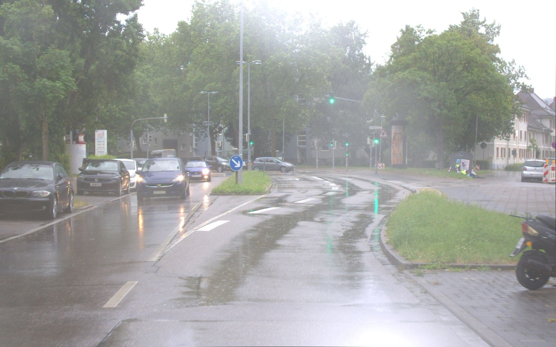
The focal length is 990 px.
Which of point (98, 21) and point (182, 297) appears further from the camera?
point (98, 21)

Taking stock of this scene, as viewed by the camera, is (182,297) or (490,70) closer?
(182,297)

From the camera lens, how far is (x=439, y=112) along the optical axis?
227 feet

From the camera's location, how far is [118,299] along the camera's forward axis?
10610 mm

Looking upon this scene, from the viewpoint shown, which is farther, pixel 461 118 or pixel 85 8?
pixel 461 118

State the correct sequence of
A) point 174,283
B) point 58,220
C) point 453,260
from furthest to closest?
point 58,220 → point 453,260 → point 174,283

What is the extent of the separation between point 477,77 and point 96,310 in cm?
6902

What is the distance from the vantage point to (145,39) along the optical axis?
194 ft

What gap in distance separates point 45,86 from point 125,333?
2101 centimetres

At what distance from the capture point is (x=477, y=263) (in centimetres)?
1314

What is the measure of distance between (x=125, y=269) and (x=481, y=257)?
190 inches

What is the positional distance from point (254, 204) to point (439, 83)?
43.0 meters

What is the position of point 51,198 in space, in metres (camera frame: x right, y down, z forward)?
(-5.40, 0.68, 23.79)

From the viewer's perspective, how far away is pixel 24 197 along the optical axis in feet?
78.4

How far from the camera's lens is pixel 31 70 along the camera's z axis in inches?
1155

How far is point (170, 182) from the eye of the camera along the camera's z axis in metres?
34.1

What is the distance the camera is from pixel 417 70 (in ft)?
234

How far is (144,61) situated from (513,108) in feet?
97.2

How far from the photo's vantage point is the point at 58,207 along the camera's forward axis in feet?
78.6

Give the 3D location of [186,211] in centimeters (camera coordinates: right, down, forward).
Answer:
(-311, 144, 3435)

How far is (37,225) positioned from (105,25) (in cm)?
3838

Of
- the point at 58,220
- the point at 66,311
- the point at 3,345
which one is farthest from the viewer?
the point at 58,220

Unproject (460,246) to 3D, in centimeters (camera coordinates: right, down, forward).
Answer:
(266, 109, 1432)
